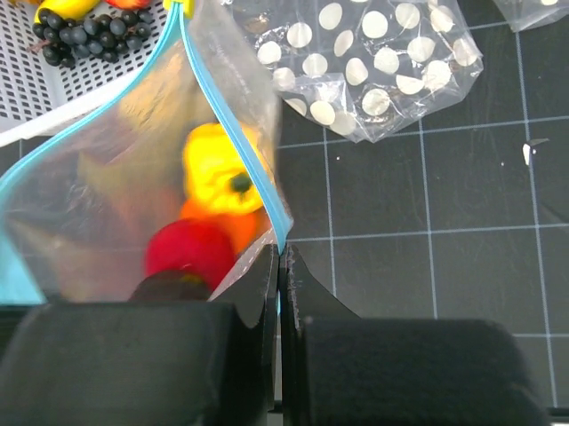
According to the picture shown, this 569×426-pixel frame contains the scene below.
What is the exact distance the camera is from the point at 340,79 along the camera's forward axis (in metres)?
0.386

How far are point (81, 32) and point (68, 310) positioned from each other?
484 millimetres

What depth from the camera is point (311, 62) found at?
0.396 m

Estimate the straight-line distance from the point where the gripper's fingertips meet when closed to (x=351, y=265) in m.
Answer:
0.251

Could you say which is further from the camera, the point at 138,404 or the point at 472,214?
the point at 472,214

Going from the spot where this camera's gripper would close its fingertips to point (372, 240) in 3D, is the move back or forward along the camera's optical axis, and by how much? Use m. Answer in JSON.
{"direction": "forward", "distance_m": 0.233}

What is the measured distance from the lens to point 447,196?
0.369 meters

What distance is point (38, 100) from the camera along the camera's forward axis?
1.436 feet

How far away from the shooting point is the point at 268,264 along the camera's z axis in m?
0.118

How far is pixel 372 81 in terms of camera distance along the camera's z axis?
380 millimetres

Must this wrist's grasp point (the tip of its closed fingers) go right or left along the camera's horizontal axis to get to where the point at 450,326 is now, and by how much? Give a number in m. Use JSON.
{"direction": "right", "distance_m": 0.019}

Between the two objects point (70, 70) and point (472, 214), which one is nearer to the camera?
point (472, 214)

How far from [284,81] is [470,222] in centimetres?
25.9

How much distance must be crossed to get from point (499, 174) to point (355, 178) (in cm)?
14.8

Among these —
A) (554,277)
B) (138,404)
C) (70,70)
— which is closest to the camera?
(138,404)

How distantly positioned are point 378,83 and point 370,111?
0.031 m

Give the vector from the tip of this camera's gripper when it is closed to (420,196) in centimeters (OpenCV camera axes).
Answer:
(14.8, -3.5, 22.5)

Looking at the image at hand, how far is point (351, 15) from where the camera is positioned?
0.387m

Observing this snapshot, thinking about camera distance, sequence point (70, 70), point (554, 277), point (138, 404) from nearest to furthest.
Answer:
point (138, 404)
point (554, 277)
point (70, 70)

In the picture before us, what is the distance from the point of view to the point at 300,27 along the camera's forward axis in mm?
402

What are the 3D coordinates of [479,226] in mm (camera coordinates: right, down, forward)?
(202, 15, 361)

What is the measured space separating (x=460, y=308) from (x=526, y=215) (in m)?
0.117

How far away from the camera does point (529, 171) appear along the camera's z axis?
0.355 meters

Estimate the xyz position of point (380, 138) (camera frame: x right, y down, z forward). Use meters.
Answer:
(0.105, -0.083, 0.385)

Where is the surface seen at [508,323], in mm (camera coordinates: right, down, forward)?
(226, 113, 351)

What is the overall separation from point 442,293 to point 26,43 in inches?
23.19

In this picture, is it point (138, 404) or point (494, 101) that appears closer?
point (138, 404)
